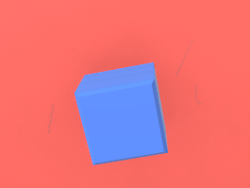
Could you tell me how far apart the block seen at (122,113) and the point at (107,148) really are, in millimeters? 14 mm.
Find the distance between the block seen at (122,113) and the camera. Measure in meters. 0.141 m.
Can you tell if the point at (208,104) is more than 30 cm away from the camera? No.
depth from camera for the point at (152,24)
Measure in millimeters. 159 mm.
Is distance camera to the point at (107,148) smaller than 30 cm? Yes.
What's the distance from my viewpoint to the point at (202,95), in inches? 6.5 in.
